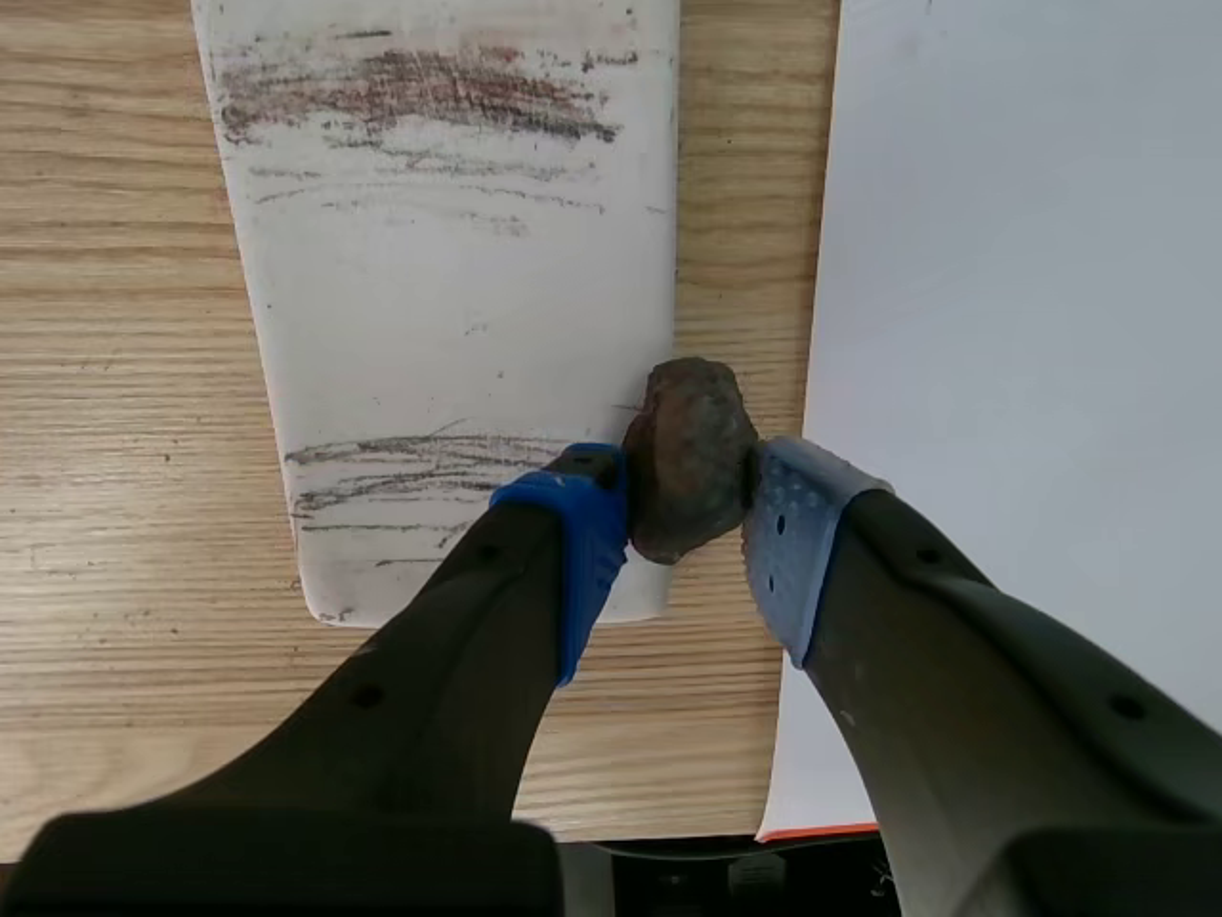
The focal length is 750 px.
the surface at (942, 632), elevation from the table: 4.2 cm.
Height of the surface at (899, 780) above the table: 4.1 cm.
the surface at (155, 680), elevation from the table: 0.0 cm.
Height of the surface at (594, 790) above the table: 0.0 cm.
